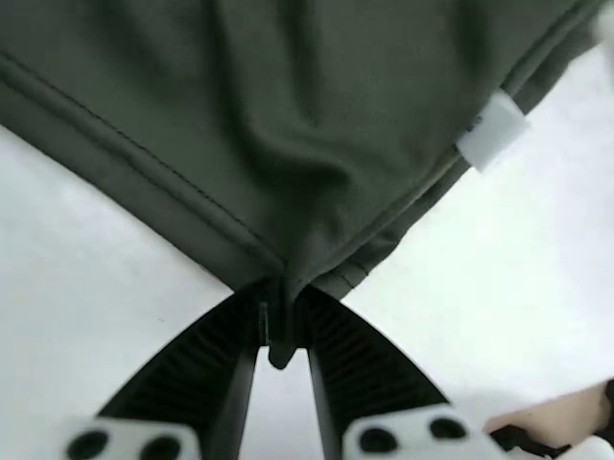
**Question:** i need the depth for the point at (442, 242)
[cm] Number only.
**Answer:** 14.9

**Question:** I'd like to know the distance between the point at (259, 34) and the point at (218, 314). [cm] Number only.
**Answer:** 8.2

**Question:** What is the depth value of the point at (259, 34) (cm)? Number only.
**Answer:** 12.8

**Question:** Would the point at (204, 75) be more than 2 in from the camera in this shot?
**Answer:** Yes

